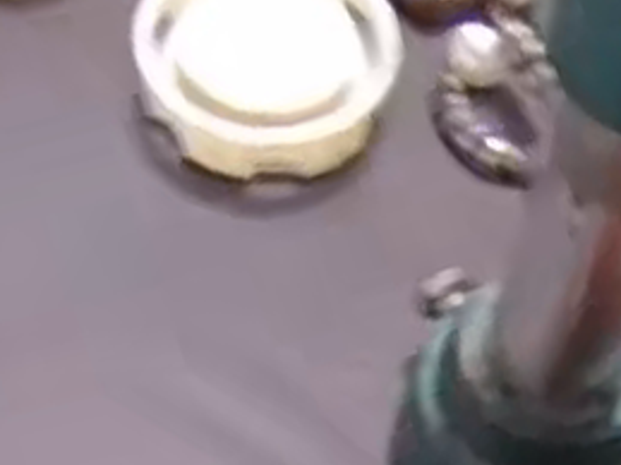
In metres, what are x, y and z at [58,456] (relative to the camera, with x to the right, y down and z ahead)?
(-0.057, 0.051, 0.403)

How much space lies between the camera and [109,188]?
0.446 meters

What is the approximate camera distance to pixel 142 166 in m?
0.450

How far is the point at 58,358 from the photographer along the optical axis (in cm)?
41.8

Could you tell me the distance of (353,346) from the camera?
16.69 inches

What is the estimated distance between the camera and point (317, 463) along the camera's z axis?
405mm

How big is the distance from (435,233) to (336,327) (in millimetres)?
36

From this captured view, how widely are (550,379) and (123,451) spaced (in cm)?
10.4

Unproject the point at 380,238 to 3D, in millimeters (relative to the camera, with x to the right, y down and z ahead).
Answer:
(17, 2, 440)

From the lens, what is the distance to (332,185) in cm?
44.9

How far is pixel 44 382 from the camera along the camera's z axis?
414mm

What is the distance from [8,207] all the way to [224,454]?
8.7 centimetres

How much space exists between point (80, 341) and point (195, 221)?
44mm

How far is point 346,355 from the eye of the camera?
0.423 m

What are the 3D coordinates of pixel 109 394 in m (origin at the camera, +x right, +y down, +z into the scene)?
(-0.047, 0.038, 0.413)

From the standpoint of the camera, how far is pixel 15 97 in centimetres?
45.9

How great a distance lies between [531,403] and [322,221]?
0.100 metres

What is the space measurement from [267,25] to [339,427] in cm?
11.0
